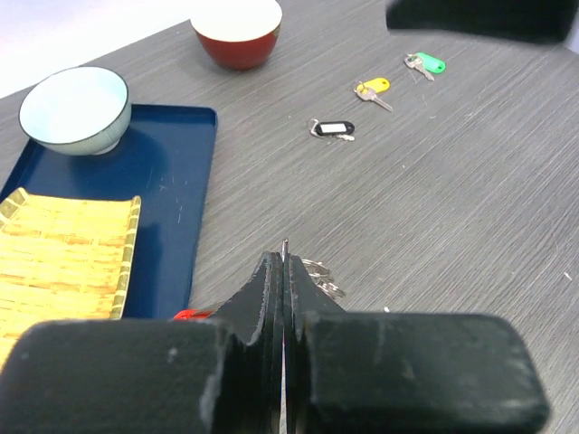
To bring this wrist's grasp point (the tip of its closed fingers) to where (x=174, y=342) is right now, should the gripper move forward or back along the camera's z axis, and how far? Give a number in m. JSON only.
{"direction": "back", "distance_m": 0.116}

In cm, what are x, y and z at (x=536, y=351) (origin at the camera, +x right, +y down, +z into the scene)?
(21.3, 11.5, 30.5)

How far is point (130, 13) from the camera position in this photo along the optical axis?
517 millimetres

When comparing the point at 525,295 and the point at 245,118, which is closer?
the point at 525,295

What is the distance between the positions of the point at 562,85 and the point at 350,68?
11.54 inches

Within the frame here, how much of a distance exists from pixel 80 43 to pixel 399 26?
499 mm

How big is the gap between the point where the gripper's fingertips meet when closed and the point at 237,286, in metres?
0.192

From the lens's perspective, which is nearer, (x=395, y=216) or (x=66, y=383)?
(x=66, y=383)

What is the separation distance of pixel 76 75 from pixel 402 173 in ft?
1.248

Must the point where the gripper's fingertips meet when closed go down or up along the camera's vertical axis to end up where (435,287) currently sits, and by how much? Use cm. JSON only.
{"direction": "down", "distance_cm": 4.6}

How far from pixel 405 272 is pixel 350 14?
440 millimetres

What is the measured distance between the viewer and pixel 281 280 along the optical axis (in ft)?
0.369

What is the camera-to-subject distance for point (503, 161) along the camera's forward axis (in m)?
0.414

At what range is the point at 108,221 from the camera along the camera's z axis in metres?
0.333

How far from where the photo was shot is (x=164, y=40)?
52.1cm

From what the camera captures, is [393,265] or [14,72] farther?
[14,72]

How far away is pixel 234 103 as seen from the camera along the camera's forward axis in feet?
1.492

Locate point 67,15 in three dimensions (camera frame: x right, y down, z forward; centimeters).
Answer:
(-29.7, -27.1, 46.8)

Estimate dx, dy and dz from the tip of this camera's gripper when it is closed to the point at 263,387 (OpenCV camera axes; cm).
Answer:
(-0.1, 0.9, -9.2)

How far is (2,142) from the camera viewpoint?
1.364 feet

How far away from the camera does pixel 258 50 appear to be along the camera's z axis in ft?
1.459

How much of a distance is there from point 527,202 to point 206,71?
43.0 cm

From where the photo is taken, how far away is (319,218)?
36.9 centimetres

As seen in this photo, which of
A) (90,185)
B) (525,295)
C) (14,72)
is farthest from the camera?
(14,72)

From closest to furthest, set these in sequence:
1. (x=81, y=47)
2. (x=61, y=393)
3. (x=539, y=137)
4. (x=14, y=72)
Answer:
1. (x=61, y=393)
2. (x=539, y=137)
3. (x=14, y=72)
4. (x=81, y=47)

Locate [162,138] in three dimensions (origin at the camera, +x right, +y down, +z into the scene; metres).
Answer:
(-0.152, -0.095, 0.420)

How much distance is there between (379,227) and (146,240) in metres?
0.235
